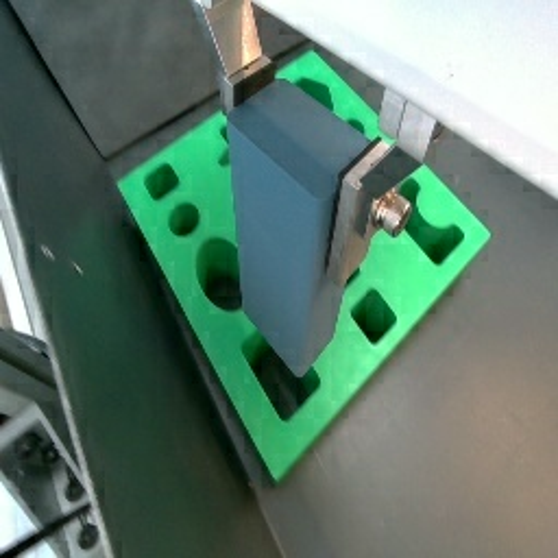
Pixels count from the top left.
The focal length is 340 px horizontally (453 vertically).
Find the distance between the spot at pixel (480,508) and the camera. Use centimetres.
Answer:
about 25.3 cm
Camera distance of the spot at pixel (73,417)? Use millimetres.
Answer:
about 136 mm
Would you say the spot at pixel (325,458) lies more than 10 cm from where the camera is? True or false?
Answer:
true
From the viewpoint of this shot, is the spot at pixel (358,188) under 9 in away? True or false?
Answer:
true
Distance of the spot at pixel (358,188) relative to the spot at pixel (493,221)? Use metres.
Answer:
about 0.315 m
